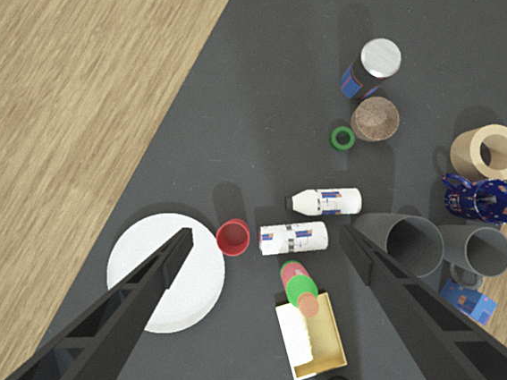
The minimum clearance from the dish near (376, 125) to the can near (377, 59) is 0.9 centimetres.
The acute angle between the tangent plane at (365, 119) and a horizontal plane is 0 degrees.
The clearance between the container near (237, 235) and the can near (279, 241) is 1.8 centimetres.
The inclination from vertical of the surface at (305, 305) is 89 degrees.
